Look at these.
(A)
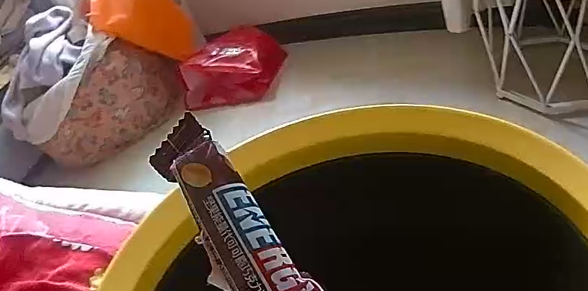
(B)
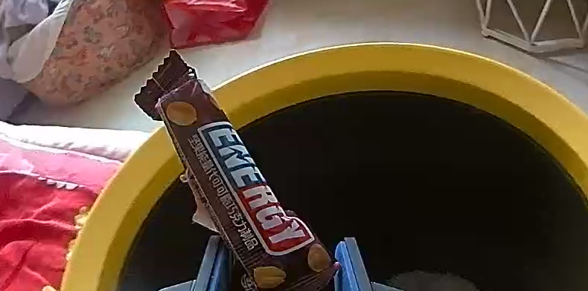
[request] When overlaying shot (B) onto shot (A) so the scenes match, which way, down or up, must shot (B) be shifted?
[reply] down
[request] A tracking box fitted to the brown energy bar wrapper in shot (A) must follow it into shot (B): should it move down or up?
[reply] up
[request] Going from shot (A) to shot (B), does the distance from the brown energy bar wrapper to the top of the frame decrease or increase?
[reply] decrease
